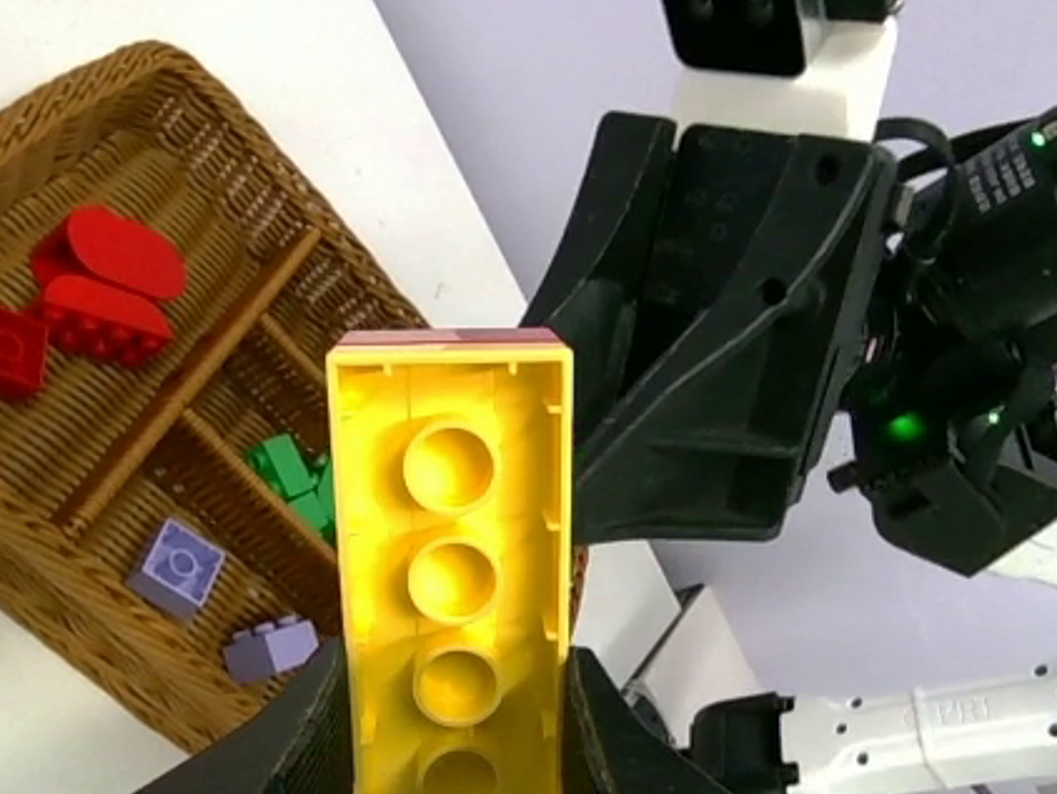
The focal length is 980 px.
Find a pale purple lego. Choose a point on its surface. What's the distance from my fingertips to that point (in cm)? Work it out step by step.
Where the fingertips would meet: pixel (464, 658), depth ~ 14.9 cm
Pale purple lego: pixel (181, 567), depth ~ 45.0 cm
Ahead = object depth - fingertip depth = 45.0 - 14.9 = 30.1 cm
Right of the fingertips ~ -14.2 cm
Down from the fingertips ~ -0.6 cm
Distance = sqrt(ahead**2 + right**2 + down**2) = sqrt(30.1**2 + (-14.2)**2 + (-0.6)**2) = 33.3 cm
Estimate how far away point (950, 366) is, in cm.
33.1
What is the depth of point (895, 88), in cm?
69.4
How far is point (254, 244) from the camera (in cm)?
57.2
